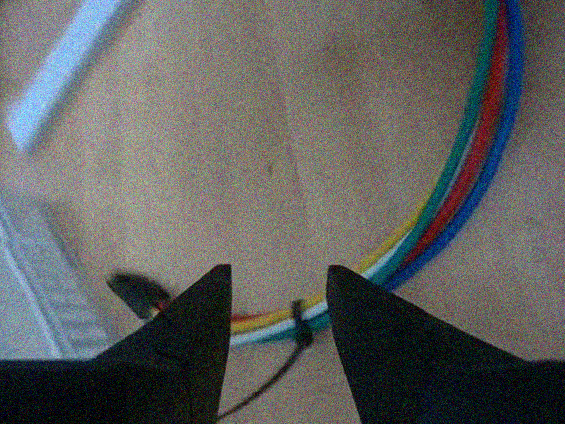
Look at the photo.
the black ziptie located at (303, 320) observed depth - 17.3 cm
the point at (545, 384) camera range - 4.1 cm
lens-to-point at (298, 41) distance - 21.4 cm
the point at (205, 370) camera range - 6.7 cm
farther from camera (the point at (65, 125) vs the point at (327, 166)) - the point at (65, 125)
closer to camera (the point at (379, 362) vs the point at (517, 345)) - the point at (379, 362)
